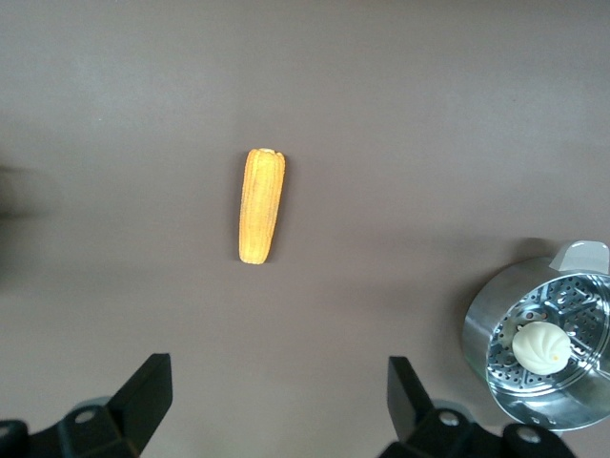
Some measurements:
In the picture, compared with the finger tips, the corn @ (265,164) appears higher.
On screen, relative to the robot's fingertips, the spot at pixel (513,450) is lower.
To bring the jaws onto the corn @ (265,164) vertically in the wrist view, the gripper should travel 107 mm up.
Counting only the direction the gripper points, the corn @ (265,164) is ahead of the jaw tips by 319 mm.
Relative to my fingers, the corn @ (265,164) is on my left.
